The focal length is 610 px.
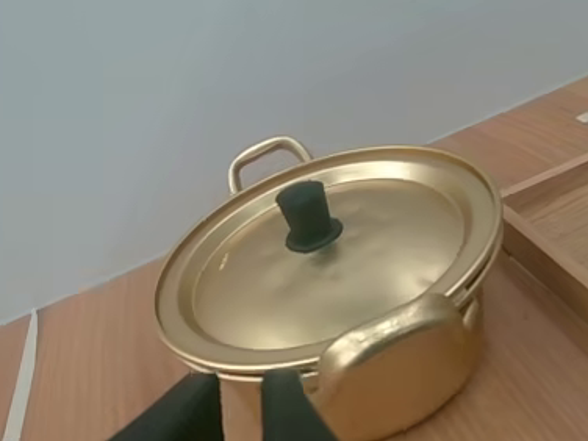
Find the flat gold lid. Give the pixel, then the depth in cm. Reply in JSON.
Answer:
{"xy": [327, 246], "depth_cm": 27.7}

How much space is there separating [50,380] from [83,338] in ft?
0.135

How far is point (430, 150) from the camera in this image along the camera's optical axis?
0.324m

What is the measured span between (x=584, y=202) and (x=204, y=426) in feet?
1.025

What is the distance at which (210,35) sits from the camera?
438 mm

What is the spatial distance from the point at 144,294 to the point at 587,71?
410mm

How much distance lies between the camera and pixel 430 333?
19.5 centimetres

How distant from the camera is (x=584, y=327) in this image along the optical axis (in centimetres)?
28.5

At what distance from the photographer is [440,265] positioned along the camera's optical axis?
24.9 centimetres

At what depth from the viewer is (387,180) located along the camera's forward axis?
327mm

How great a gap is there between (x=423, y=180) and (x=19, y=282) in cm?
33.9

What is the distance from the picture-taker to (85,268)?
492 mm

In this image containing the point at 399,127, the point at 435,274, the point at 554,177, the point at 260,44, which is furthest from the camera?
the point at 399,127

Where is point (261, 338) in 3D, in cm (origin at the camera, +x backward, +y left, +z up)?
(-24.9, 1.3, -4.9)

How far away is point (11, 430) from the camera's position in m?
0.371

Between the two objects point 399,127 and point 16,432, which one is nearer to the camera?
point 16,432

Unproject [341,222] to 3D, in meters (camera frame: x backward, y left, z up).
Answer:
(-0.288, -0.023, -0.001)

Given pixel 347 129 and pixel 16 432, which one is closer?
pixel 16 432
